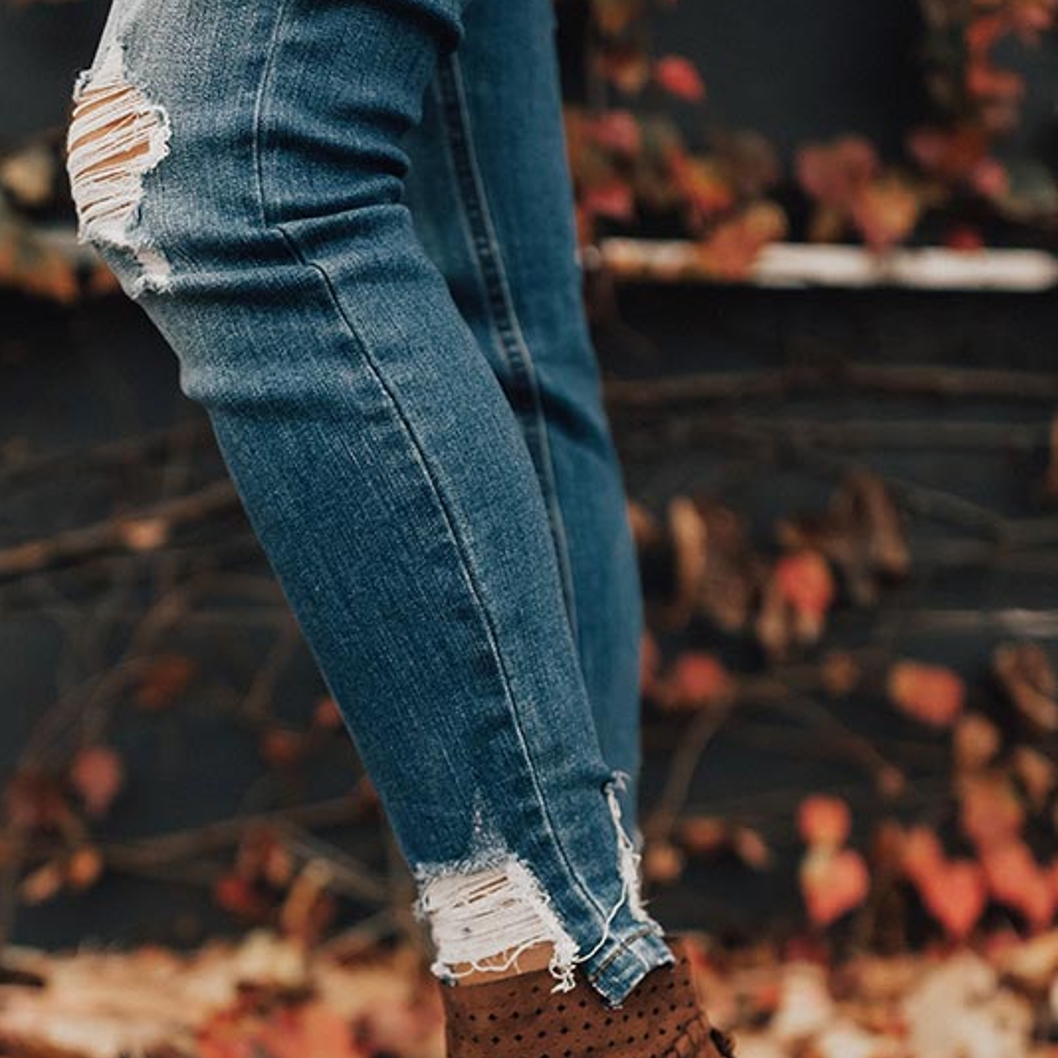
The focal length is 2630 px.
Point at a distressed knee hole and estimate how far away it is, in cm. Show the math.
Location: (115, 159)
Endpoints: (109, 48), (147, 284)
Size in pixels = √((147 − 109)² + (284 − 48)²) = 239 px
Real size ≈ 9.6 cm
Depth = focal length × real size / size in pixels = 2630 × 9.6 / 239 = 105.6 cm
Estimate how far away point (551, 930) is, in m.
1.079
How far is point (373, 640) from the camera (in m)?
1.061
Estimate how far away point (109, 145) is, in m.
1.053
